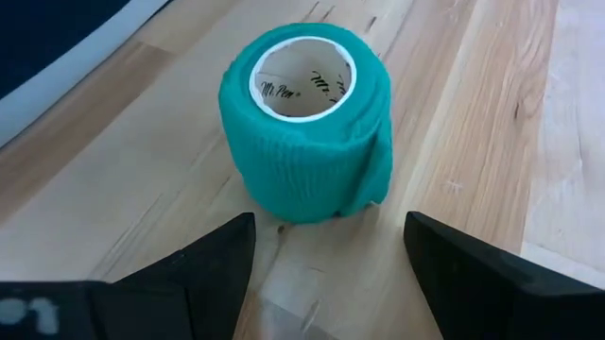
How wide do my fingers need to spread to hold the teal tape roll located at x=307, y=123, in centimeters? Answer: Roughly 4.4 centimeters
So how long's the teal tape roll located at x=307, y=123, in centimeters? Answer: Roughly 6.3 centimeters
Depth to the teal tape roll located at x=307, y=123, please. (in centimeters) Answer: Roughly 7.2 centimeters
